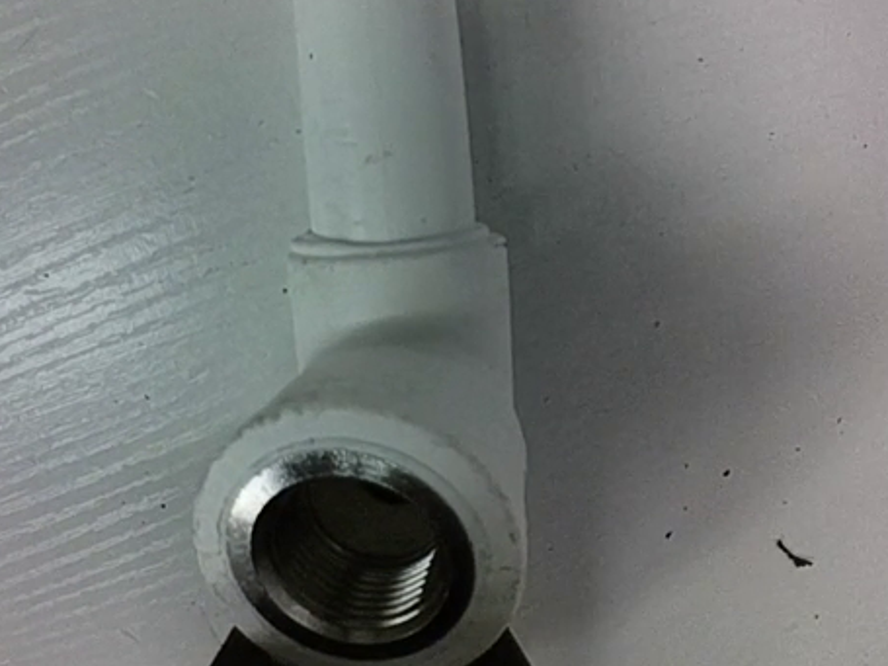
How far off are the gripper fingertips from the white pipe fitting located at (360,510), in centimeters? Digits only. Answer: 2.3
